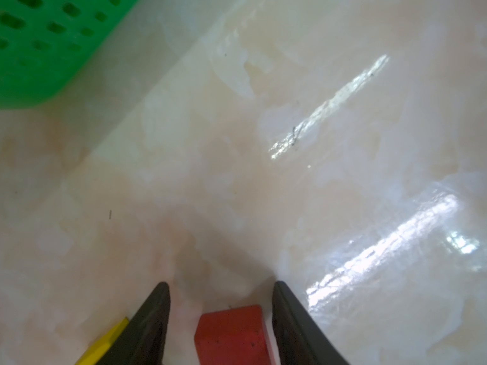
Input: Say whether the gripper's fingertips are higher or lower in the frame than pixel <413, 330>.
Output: higher
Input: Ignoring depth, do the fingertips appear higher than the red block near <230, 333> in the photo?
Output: yes
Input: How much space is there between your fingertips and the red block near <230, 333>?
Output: 15 millimetres
